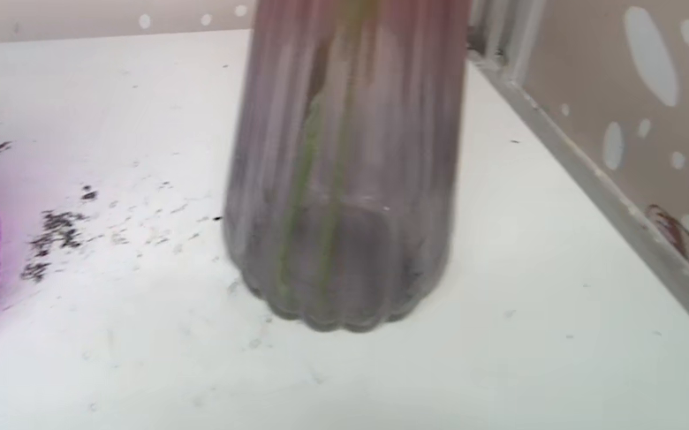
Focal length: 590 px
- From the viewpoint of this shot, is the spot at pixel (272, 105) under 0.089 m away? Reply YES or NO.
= NO.
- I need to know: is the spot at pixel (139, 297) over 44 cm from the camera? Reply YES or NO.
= NO.
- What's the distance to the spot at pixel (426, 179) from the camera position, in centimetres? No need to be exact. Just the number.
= 23
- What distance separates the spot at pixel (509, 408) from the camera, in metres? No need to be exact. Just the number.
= 0.25
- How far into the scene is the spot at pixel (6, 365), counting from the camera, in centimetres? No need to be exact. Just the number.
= 22
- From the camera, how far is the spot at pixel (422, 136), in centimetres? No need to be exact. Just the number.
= 22
